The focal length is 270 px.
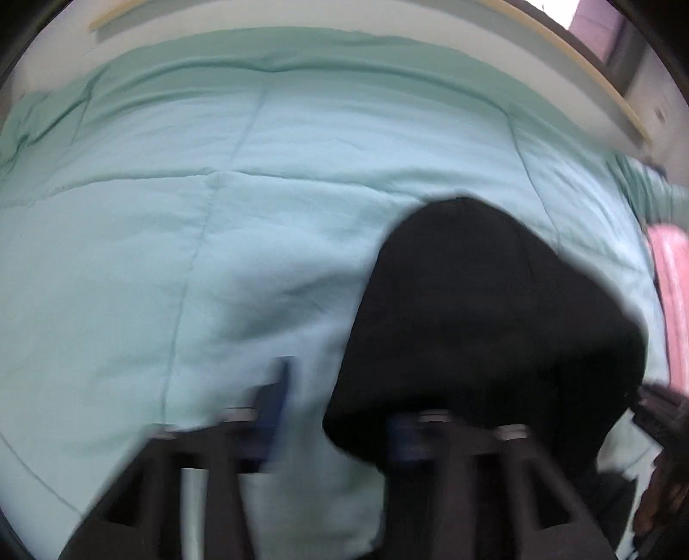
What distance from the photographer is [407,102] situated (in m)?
0.284

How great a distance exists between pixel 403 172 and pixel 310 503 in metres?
0.279

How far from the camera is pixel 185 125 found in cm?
22.9

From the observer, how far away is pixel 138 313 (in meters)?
0.150

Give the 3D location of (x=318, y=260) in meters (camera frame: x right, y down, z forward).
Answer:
(-0.015, -0.022, 0.185)

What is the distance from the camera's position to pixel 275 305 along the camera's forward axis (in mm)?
169

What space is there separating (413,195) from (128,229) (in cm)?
25.8

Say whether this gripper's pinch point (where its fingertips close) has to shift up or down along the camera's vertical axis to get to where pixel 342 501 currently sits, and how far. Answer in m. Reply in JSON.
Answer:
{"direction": "down", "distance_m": 0.091}

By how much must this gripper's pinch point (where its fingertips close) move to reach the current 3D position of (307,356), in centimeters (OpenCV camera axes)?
(-1.9, 0.4, 2.8)

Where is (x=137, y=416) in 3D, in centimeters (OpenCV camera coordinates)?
(-13.5, 8.3, 12.4)

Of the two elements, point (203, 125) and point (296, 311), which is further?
point (203, 125)

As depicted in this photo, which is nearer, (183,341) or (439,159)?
(183,341)

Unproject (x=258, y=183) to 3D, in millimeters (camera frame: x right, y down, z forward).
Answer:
(-70, -93, 207)

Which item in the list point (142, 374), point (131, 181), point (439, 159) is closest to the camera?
point (142, 374)

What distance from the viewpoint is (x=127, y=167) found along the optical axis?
0.651 feet

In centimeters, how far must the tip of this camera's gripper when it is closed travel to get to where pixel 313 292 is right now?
5.9

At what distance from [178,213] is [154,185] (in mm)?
54

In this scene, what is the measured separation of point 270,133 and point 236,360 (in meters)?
0.223

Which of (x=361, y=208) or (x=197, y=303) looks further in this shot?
(x=361, y=208)

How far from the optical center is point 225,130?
230 mm

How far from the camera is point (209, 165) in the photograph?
8.21 inches

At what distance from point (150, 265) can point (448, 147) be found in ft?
1.065

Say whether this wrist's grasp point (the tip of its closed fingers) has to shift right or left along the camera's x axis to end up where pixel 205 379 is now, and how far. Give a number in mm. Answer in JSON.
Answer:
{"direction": "left", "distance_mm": 83}

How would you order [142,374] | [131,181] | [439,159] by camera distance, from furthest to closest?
[439,159], [131,181], [142,374]

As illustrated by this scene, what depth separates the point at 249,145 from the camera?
0.224m

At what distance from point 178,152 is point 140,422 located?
0.251 metres

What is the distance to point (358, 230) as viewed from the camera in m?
0.199
